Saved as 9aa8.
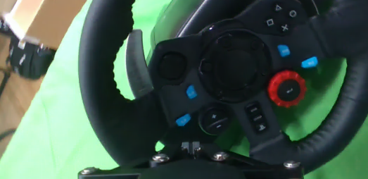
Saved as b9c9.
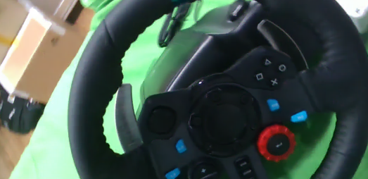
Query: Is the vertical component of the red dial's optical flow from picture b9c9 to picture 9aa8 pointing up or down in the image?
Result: up
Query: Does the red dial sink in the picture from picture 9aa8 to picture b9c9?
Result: yes
